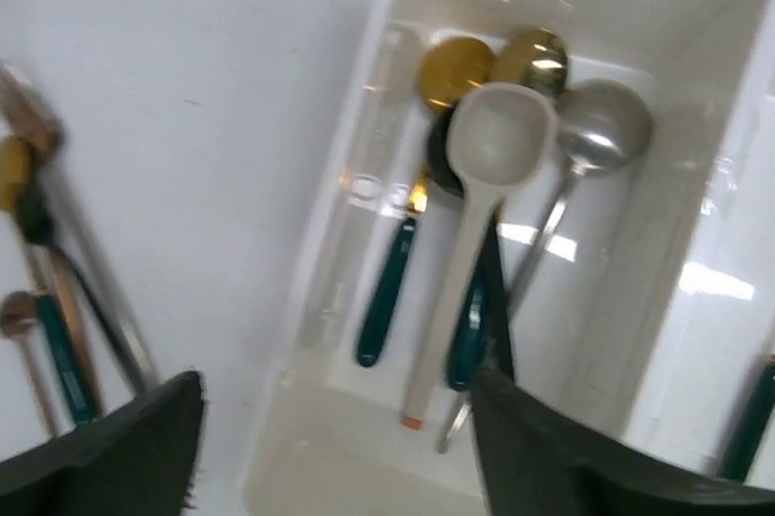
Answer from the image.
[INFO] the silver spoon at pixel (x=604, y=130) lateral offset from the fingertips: Right: 12.8cm
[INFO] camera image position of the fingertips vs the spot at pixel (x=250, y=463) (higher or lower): Higher
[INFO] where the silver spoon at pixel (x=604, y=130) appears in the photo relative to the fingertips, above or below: Above
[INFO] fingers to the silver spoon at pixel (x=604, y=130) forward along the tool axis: 16.1cm
